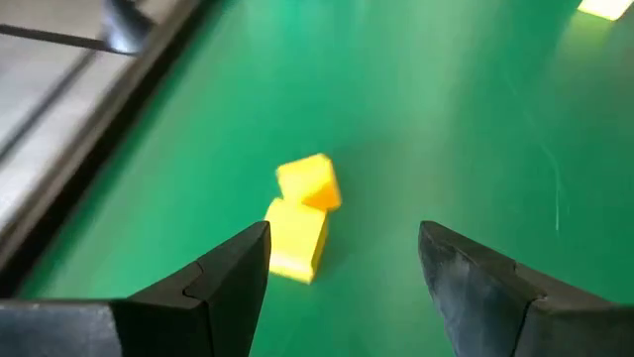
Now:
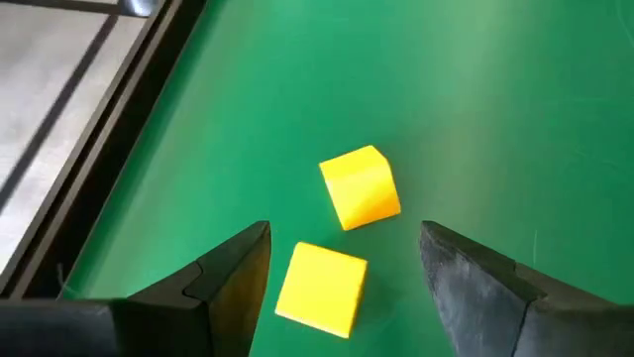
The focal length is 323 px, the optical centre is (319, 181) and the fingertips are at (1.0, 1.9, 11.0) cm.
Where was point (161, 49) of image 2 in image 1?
[145, 82]
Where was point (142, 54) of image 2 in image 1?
[123, 86]
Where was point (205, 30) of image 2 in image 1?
[185, 66]
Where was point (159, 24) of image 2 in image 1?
[143, 61]
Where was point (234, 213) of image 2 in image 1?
[202, 205]
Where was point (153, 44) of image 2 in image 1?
[136, 78]
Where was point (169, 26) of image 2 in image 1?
[154, 63]
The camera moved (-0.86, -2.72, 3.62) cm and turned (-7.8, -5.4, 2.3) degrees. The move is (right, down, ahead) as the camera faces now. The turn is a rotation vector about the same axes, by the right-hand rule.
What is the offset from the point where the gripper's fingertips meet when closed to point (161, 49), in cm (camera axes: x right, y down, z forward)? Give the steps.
Same point in image 1: (145, 82)
Lens distortion: small
Without the rotation = (145, 82) rotated by (7.8, 5.4, -2.3) degrees = (170, 44)
Disparity in x = 170 - 161 = 9 px, too small to triangulate
Depth: about 20.5 cm
Right of the camera = (x - centre x) * depth / focal length = (161 - 319) * 20.5 / 323 = -10.0 cm
Down from the camera = (y - centre y) * depth / focal length = (49 - 181) * 20.5 / 323 = -8.4 cm
From the fingertips = (right, down, depth) - fingertips = (-10.0, -8.4, 20.5) - (1.0, 1.9, 11.0) = (-11.0, -10.3, 9.5) cm
Between the fingers? no
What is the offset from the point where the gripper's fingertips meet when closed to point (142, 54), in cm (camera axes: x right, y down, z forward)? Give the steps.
Same point in image 1: (123, 86)
Lens distortion: small
Without the rotation = (123, 86) rotated by (7.8, 5.4, -2.3) degrees = (150, 50)
Disparity in x = 150 - 142 = 8 px, too small to triangulate
Depth: about 20.2 cm
Right of the camera: about -11.2 cm
Down from the camera: about -8.1 cm
From the fingertips = (right, down, depth) - fingertips = (-11.2, -8.1, 20.2) - (1.0, 1.9, 11.0) = (-12.2, -10.0, 9.2) cm
Between the fingers? no
